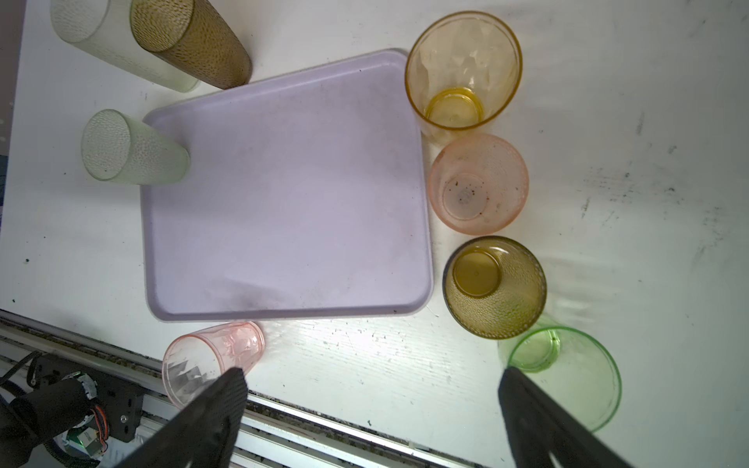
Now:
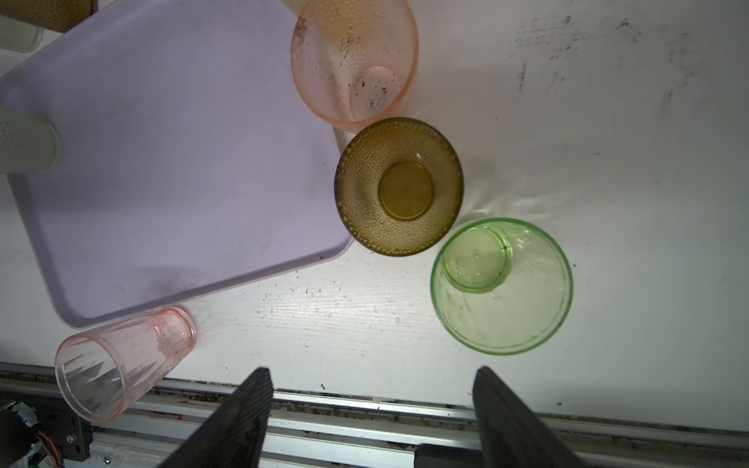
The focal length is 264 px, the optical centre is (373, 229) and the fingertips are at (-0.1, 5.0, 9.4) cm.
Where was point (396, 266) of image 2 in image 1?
[456, 333]
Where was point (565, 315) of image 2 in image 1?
[612, 415]
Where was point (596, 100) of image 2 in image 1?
[643, 240]
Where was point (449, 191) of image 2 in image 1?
[523, 290]
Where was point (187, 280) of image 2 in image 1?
[269, 301]
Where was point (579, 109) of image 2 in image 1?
[628, 243]
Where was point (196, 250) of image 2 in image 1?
[283, 278]
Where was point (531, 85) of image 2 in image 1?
[591, 216]
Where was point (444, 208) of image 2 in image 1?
[515, 302]
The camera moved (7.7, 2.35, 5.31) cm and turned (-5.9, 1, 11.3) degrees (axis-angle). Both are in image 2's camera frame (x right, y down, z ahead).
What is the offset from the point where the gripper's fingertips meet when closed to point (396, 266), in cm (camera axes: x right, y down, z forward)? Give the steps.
Same point in image 1: (456, 333)
Lens distortion: small
Without the rotation = (456, 333) rotated by (5.9, -1, -11.3) degrees = (464, 285)
Disparity in x = 464 - 396 = 68 px
Pixels from centre = 464 - 373 = 91 px
Depth = (focal length · move right - pixels from centre · move ahead) / disparity = (264 · 7.7 - 91 · 5.31) / 68 = (2032.8 - 483.21) / 68 = 1549.59 / 68 = 22.8 cm
Right of the camera ≈ 2.0 cm
Down from the camera ≈ 3.0 cm
From the fingertips = (right, down, depth) - fingertips = (2.0, 3.0, 22.8) - (-0.1, 5.0, 9.4) = (2.1, -2.0, 13.4) cm
Between the fingers? no
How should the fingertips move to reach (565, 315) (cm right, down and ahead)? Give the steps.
Same point in image 1: (612, 415)
Lens distortion: small
Without the rotation = (612, 415) rotated by (5.9, -1, -11.3) degrees = (618, 329)
Disparity in x = 618 - 565 = 53 px
Pixels from centre = 618 - 373 = 245 px
Depth = (focal length · move right - pixels from centre · move ahead) / disparity = (264 · 7.7 - 245 · 5.31) / 53 = (2032.8 - 1300.95) / 53 = 731.85 / 53 = 13.8 cm
Right of the camera ≈ 10.1 cm
Down from the camera ≈ 4.2 cm
From the fingertips = (right, down, depth) - fingertips = (10.1, 4.2, 13.8) - (-0.1, 5.0, 9.4) = (10.2, -0.8, 4.4) cm
Between the fingers? no
